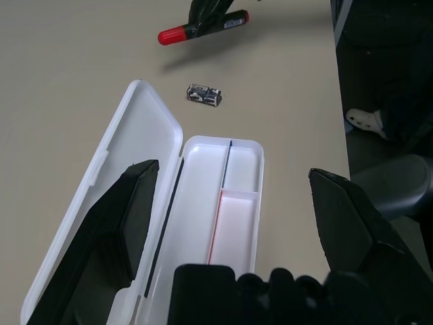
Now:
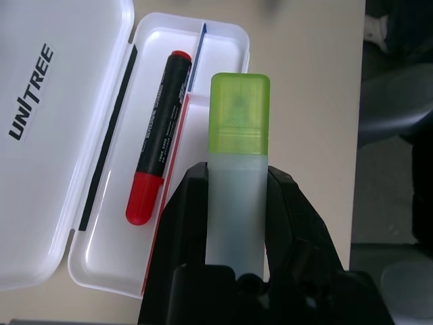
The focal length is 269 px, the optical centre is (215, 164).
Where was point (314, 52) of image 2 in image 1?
[312, 154]
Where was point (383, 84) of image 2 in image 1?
[377, 171]
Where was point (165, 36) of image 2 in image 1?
[202, 149]
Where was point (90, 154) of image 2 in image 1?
[151, 236]
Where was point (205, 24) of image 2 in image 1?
[231, 140]
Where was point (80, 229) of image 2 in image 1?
[144, 295]
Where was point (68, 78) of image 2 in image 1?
hidden
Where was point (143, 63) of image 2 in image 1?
[188, 169]
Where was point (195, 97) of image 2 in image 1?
[227, 191]
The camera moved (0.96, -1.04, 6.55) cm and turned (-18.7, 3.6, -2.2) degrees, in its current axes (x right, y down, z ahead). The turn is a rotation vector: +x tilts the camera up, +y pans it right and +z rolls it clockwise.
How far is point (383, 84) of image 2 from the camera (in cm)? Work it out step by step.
Same point in image 1: (377, 171)
Lens distortion: small
Without the rotation = (377, 171) rotated by (18.7, -3.6, 2.2) degrees = (362, 88)
Disparity in x = 362 − 383 = -21 px
Pixels from centre = 362 − 215 = 147 px
Depth = (focal length × move right − pixels from centre × move ahead) ÷ disparity = (269 × 0.96 − 147 × 6.55) ÷ (-21) = (258.24 − 962.85) ÷ (-21) = -704.61 ÷ (-21) = 33.6 cm
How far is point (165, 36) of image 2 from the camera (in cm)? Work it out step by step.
Same point in image 1: (202, 149)
Lens distortion: small
Without the rotation = (202, 149) rotated by (18.7, -3.6, 2.2) degrees = (186, 55)
Disparity in x = 186 − 165 = 21 px
Pixels from centre = 186 − 215 = -29 px
Depth = (focal length × move right − pixels from centre × move ahead) ÷ disparity = (269 × 0.96 − (-29) × 6.55) ÷ 21 = (258.24 − (-189.95)) ÷ 21 = 448.19 ÷ 21 = 21.3 cm
